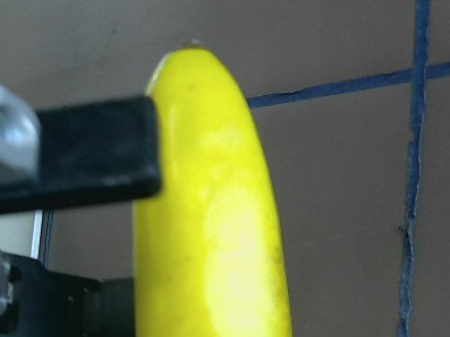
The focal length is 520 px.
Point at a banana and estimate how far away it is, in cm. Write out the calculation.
Position in the image: (211, 294)
Endpoints: (135, 288), (285, 278)
Size in the image = √((285 − 135)² + (288 − 278)²) = 150 px
Actual size ≈ 3.6 cm
Distance = focal length × actual size ÷ size in the image = 520 × 3.6 ÷ 150 = 12.5 cm
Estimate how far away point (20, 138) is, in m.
0.126
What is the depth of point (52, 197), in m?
0.129
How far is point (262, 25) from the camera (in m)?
0.457
